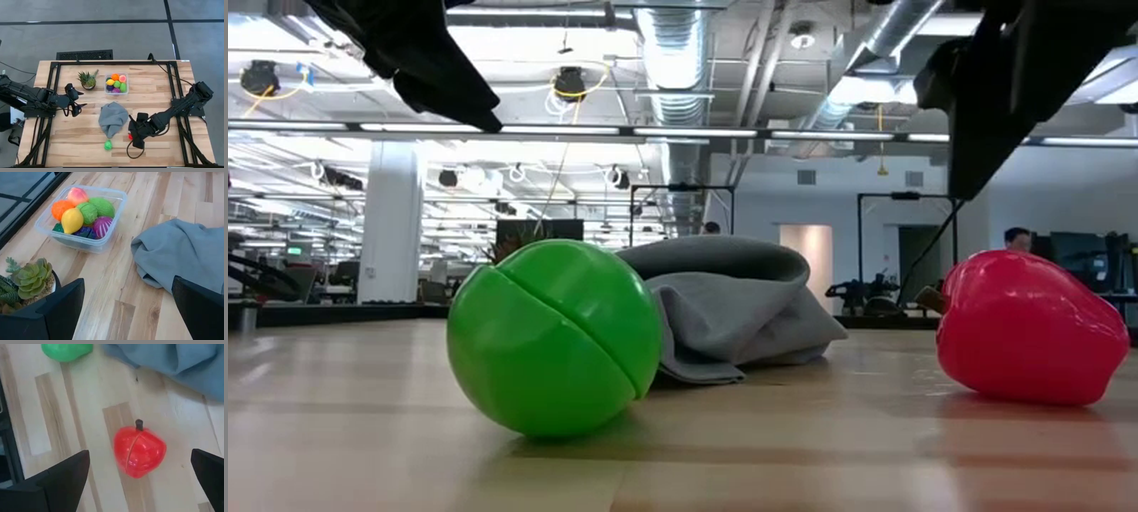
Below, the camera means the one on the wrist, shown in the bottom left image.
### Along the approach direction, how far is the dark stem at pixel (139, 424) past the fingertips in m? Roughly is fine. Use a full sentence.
Ignoring sideways offset, the dark stem at pixel (139, 424) is ahead of the fingertips along the approach axis by 0.06 m.

